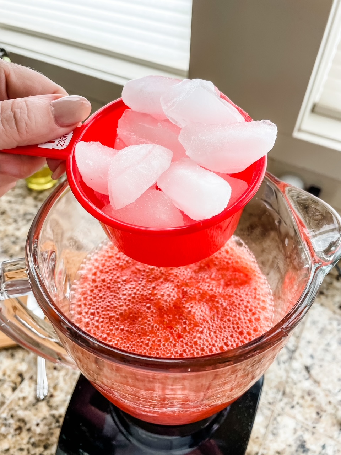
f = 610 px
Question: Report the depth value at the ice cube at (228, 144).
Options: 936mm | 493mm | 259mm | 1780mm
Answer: 259mm

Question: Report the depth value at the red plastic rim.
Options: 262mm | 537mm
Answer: 262mm

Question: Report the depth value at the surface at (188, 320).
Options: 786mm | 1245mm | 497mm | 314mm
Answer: 314mm

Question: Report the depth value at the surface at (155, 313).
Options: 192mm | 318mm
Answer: 318mm

